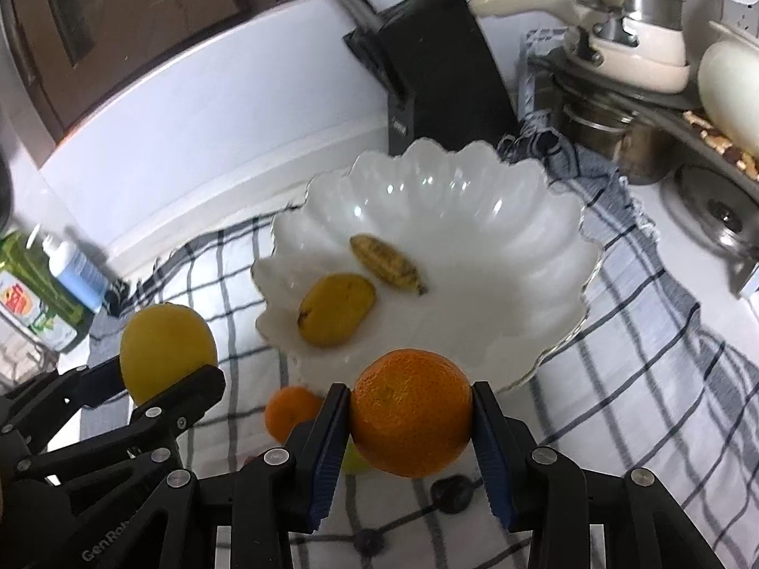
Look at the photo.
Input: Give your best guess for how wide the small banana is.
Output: Maybe 3.1 cm.
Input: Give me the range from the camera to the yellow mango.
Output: Looks like 26.6 cm.
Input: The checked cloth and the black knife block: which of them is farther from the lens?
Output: The black knife block is the farther one.
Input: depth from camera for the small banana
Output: Roughly 29.8 cm.
